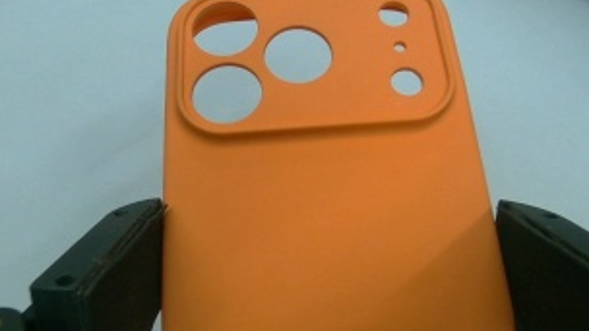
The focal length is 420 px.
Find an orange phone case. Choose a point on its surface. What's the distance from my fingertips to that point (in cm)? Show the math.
Where the fingertips would meet: pixel (318, 227), depth ≈ 11.4 cm
Orange phone case: pixel (338, 320), depth ≈ 8.0 cm
Ahead = object depth - fingertip depth = 8.0 - 11.4 = -3.4 cm
Right of the fingertips ≈ 0.1 cm
Down from the fingertips ≈ 1.5 cm
Distance = √(ahead² + right² + down²) = √((-3.4)² + 0.1² + 1.5²) = 3.7 cm
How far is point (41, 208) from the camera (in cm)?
18.3
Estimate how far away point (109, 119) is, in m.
0.205
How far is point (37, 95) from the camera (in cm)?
21.1
